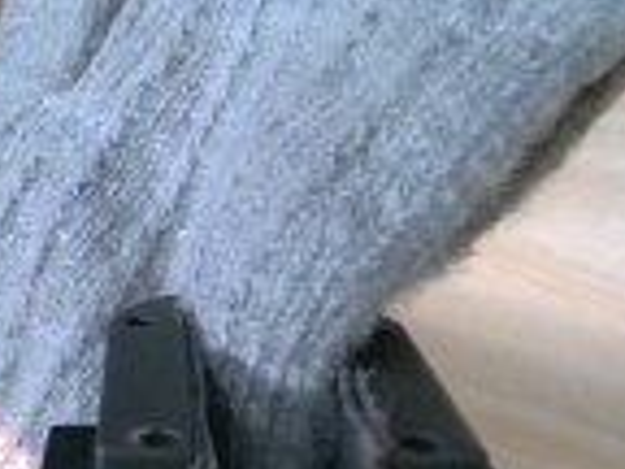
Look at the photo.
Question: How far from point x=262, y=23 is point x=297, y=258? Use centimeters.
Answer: ~3.0 centimeters

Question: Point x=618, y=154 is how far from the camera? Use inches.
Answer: ~9.5 inches

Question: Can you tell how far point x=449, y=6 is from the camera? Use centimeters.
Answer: ~9.3 centimeters

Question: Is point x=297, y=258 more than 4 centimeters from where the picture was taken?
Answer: Yep

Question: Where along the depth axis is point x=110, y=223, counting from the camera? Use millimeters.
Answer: ~118 millimeters

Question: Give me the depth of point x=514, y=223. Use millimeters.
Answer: ~250 millimeters

